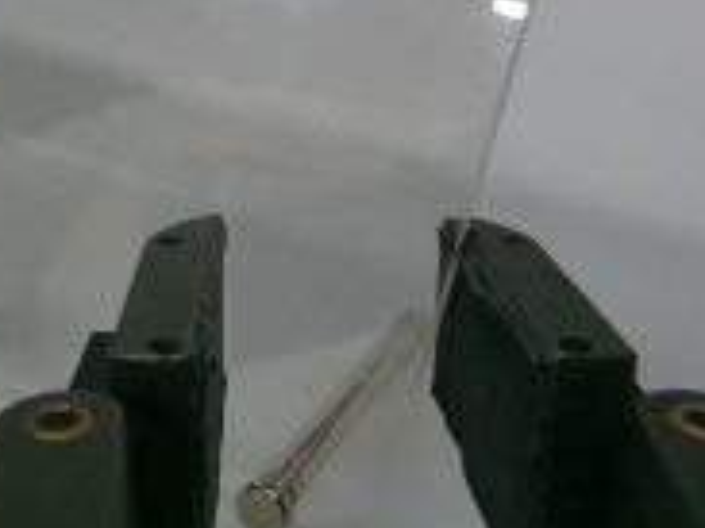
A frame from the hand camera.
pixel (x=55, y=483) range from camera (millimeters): 63
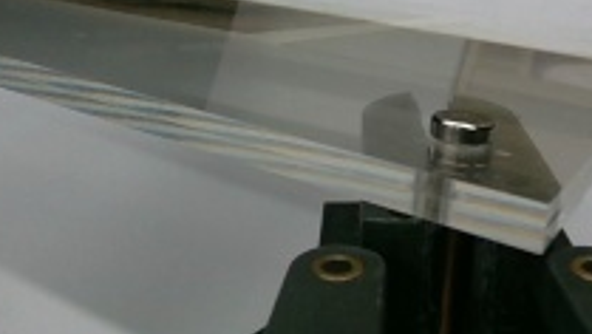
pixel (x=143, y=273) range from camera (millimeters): 272
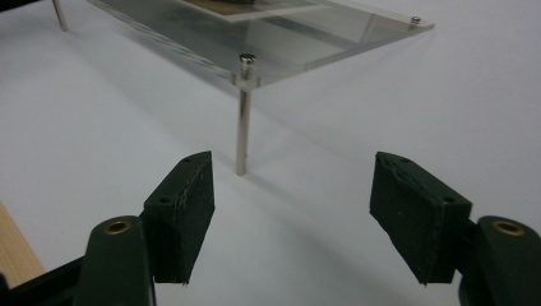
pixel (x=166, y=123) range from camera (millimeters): 197
